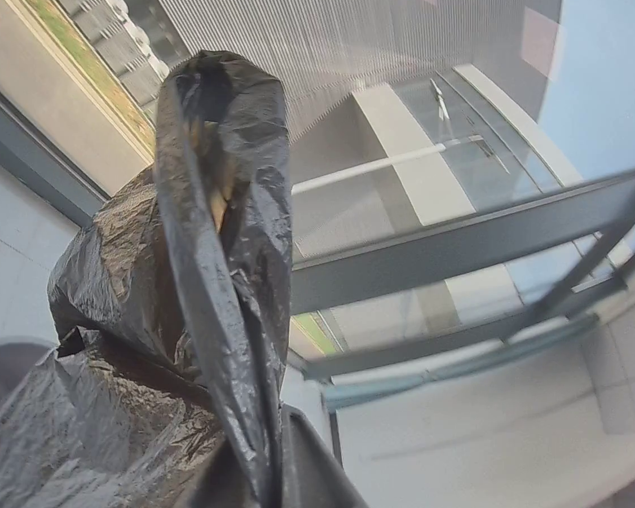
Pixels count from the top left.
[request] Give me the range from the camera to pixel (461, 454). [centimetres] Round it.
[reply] about 243 cm
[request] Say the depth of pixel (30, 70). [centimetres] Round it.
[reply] about 30 cm
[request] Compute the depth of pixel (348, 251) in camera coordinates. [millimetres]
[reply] about 981 mm
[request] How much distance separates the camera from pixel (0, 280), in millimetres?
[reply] about 316 mm
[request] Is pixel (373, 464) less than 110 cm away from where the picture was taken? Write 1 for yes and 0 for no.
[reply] 0
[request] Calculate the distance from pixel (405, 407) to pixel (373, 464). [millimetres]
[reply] about 642 mm
